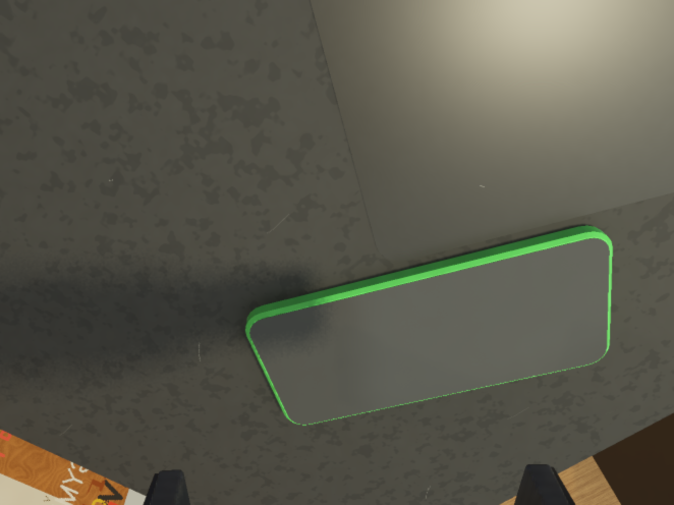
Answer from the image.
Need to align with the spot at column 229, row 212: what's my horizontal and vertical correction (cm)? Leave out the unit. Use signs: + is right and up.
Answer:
-4.2, +3.4
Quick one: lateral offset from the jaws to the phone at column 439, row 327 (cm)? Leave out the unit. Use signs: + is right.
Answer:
+4.8
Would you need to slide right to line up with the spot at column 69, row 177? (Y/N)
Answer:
N
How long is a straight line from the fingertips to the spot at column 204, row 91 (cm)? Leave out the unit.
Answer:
13.4
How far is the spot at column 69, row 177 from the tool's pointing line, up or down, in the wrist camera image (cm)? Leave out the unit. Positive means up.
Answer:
+4.9
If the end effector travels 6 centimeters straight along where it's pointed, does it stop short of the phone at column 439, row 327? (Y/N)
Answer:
Y
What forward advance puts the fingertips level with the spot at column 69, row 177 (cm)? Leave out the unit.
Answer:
9.6
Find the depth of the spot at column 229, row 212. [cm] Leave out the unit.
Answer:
18.9
